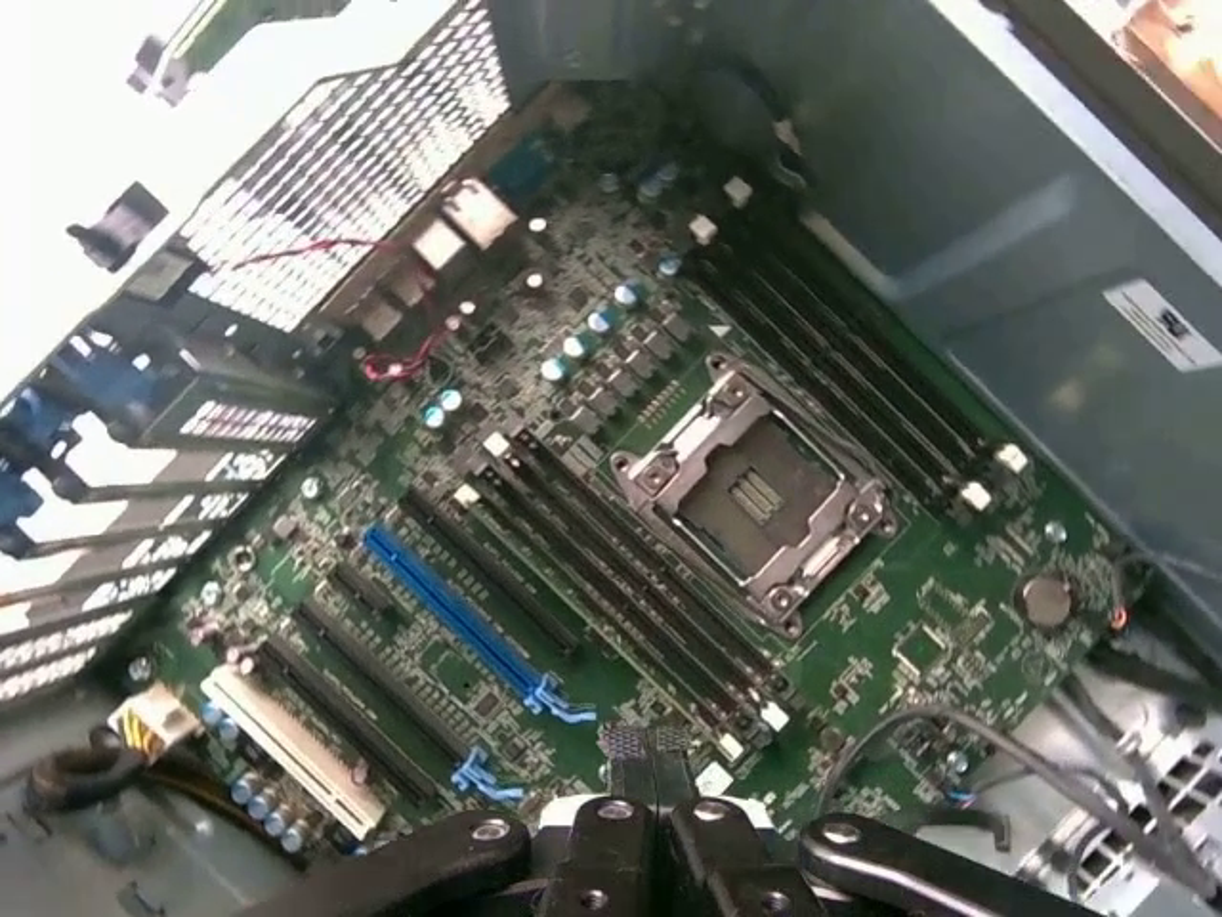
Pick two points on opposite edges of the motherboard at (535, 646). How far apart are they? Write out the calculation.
Actual size ~ 31.1 cm
Edge pixels: (328, 848), (884, 310)
Size in pixels = sqrt((884 - 328)**2 + (848 - 310)**2) = 774 px
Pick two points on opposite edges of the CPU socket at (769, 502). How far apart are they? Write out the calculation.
Actual size ~ 8.4 cm
Edge pixels: (678, 422), (837, 562)
Size in pixels = sqrt((837 - 678)**2 + (562 - 422)**2) = 212 px
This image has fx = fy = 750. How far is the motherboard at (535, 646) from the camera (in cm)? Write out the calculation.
Depth = focal length * actual size / size in pixels = 750 * 31.1 / 774 = 30.1 cm
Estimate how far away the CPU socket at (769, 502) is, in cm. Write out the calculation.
Depth = focal length * actual size / size in pixels = 750 * 8.4 / 212 = 29.7 cm
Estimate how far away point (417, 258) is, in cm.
28.5
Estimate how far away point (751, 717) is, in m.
0.292
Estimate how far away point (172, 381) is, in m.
0.192
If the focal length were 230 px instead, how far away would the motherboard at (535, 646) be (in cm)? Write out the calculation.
Depth = focal length * actual size / size in pixels = 230 * 31.1 / 774 = 9.2 cm
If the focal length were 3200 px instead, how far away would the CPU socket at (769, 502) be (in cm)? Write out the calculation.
Depth = focal length * actual size / size in pixels = 3200 * 8.4 / 212 = 126.8 cm
